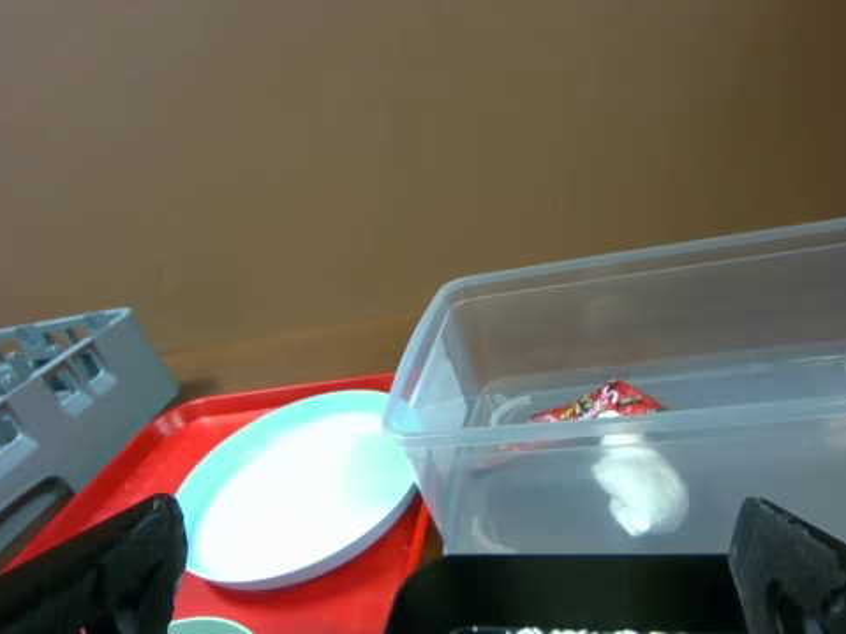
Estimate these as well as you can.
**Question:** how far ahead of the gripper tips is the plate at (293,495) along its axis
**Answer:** Approx. 9.3 inches.

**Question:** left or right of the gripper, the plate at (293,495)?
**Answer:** Left.

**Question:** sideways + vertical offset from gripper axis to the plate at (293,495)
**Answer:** Left by 4.6 inches / down by 8.2 inches.

